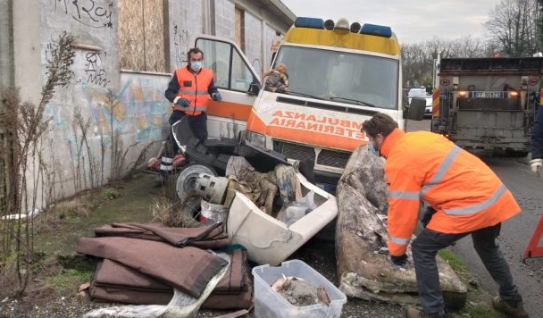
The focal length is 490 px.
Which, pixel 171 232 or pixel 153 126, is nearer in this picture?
pixel 171 232

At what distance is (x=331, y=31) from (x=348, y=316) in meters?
4.57

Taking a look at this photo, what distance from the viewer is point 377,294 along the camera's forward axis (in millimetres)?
3882

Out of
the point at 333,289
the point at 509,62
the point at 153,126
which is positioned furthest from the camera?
the point at 509,62

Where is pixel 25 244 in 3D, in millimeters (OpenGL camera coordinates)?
(-1959, -679, -3880)

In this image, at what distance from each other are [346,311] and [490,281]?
1.77 meters

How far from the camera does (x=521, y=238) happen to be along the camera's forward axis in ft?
19.8

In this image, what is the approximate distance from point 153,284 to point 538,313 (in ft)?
10.1

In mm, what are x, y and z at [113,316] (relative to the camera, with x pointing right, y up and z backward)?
(-1110, -1110, -3442)

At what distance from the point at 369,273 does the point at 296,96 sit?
3122mm

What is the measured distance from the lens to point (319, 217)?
461cm

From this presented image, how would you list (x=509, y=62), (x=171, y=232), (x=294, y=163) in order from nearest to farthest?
1. (x=171, y=232)
2. (x=294, y=163)
3. (x=509, y=62)

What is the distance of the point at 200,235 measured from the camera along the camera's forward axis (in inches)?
164

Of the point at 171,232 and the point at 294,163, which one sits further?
the point at 294,163

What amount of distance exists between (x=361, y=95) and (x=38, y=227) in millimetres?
4277

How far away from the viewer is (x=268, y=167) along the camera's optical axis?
18.2 ft

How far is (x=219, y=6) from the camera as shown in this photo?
12243 millimetres

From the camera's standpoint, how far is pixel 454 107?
38.8ft

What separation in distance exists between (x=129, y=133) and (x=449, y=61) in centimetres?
825

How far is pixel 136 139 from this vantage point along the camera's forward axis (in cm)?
814

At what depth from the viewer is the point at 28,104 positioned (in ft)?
11.8

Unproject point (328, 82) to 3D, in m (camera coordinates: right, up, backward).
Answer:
(0.78, 1.06, -6.77)

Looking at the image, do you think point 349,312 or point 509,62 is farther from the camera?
point 509,62
